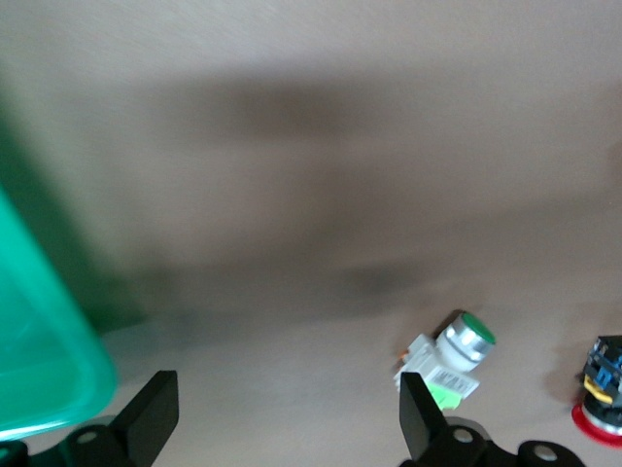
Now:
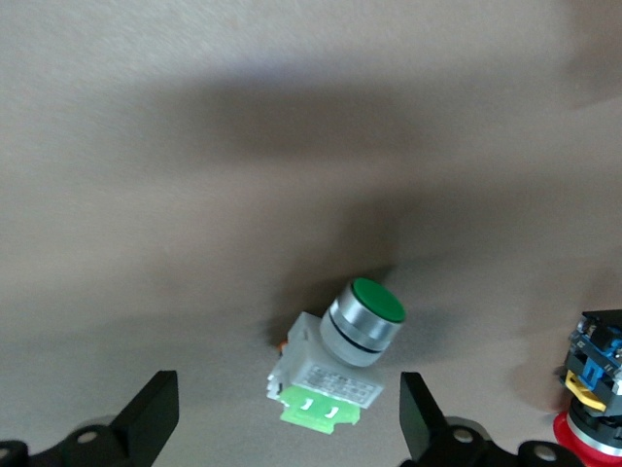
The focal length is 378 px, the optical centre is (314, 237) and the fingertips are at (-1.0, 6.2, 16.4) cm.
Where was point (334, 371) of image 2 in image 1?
[451, 374]
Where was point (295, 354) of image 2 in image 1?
[422, 363]
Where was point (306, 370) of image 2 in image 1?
[434, 373]
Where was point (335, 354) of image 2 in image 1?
[451, 363]
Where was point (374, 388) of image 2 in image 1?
[473, 385]
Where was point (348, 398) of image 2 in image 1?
[455, 391]
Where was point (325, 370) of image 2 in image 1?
[445, 373]
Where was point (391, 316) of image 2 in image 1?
[489, 340]
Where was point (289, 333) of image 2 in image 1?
[410, 347]
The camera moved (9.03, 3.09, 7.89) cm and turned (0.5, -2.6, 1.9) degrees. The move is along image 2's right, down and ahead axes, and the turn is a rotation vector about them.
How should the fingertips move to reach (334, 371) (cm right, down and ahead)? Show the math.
Match in image 1: (451, 374)
Lens distortion: small
With the camera's turn undone = (451, 374) rotated by (-0.5, 2.6, -1.9) degrees = (476, 375)
Disparity in x = 476 - 334 = 142 px
Pixels from centre = 476 - 314 = 162 px
Depth = (focal length * move right - pixels from centre * move ahead) / disparity = (378 * 9.03 - 162 * 7.89) / 142 = (3413.34 - 1278.18) / 142 = 2135.16 / 142 = 15.0 cm
Right of the camera = (x - centre x) * depth / focal length = (334 - 314) * 15.0 / 378 = 0.8 cm
Down from the camera = (y - centre y) * depth / focal length = (371 - 237) * 15.0 / 378 = 5.3 cm
From the fingertips = (right, down, depth) - fingertips = (0.8, 5.3, 15.0) - (-1.0, 6.2, 16.4) = (1.8, -0.9, -1.4) cm
Between the fingers? yes
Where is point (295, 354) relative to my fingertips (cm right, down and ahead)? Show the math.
Match in image 1: (422, 363)
Lens distortion: small
With the camera's turn undone = (422, 363) rotated by (-0.5, 2.6, -1.9) degrees = (445, 365)
Disparity in x = 445 - 295 = 150 px
Pixels from centre = 445 - 314 = 131 px
Depth = (focal length * move right - pixels from centre * move ahead) / disparity = (378 * 9.03 - 131 * 7.89) / 150 = (3413.34 - 1033.59) / 150 = 2379.75 / 150 = 15.9 cm
Right of the camera = (x - centre x) * depth / focal length = (295 - 314) * 15.9 / 378 = -0.8 cm
Down from the camera = (y - centre y) * depth / focal length = (354 - 237) * 15.9 / 378 = 4.9 cm
From the fingertips = (right, down, depth) - fingertips = (-0.8, 4.9, 15.9) - (-1.0, 6.2, 16.4) = (0.2, -1.3, -0.5) cm
Between the fingers? maybe
